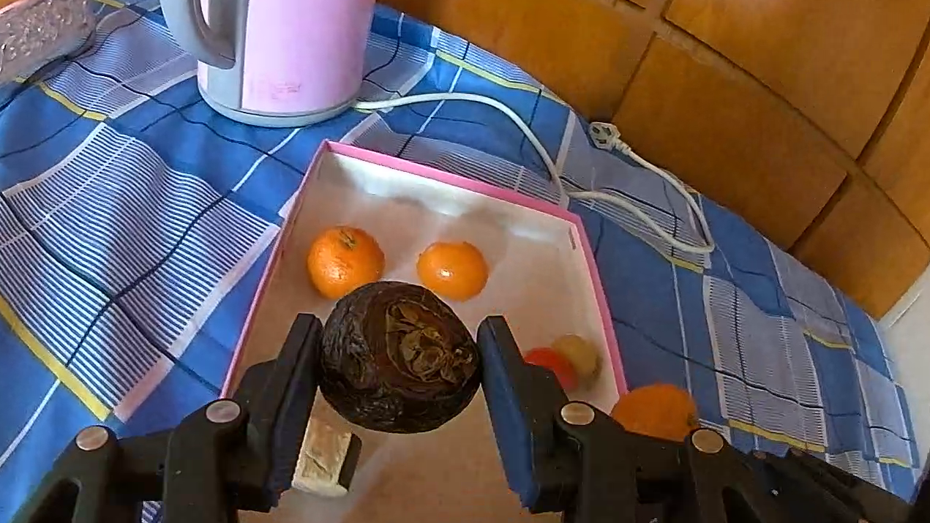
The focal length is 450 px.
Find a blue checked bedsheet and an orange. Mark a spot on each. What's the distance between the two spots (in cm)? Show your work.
Blue checked bedsheet: pixel (38, 271), depth ~ 18.7 cm
Orange: pixel (343, 260), depth ~ 21.4 cm
Offset across the image ~ 17.1 cm
Depth offset = 21.4 - 18.7 = 2.7 cm
Distance = sqrt(offset across the image**2 + depth offset**2) = sqrt(17.1**2 + 2.7**2) = 17.3 cm
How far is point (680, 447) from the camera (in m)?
0.066
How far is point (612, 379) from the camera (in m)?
0.211
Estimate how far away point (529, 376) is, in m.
0.090
